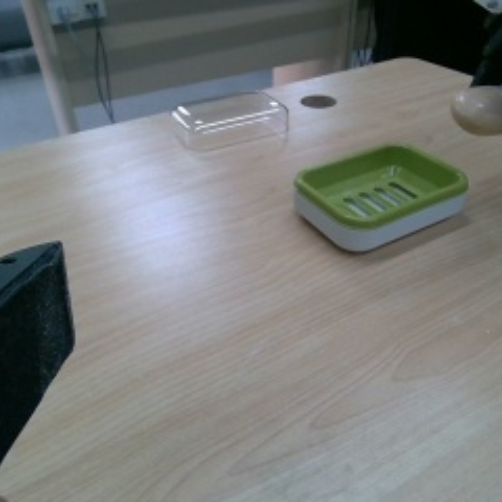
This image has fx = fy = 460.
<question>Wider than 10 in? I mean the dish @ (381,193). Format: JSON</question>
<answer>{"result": false}</answer>
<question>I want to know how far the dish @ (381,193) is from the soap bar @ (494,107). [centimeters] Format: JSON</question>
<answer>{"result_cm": 10.7}</answer>
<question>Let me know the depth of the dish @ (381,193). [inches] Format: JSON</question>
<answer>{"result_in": 15.7}</answer>
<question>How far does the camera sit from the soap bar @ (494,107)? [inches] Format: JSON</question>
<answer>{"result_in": 13.7}</answer>
